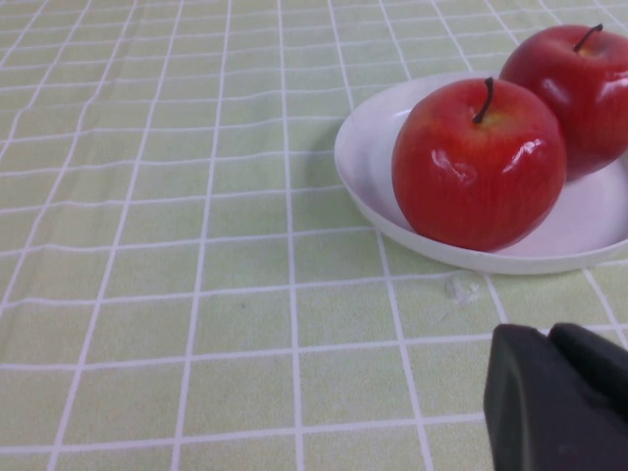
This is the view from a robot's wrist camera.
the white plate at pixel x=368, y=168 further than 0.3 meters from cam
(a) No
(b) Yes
(b) Yes
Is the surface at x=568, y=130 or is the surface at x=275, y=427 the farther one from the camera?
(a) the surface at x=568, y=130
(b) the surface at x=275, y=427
(a) the surface at x=568, y=130
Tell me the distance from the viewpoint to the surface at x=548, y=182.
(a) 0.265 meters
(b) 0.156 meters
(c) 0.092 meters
(a) 0.265 meters
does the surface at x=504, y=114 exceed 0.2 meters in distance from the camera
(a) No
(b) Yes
(b) Yes
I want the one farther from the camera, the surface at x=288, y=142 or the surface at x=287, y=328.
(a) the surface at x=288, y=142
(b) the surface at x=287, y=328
(a) the surface at x=288, y=142
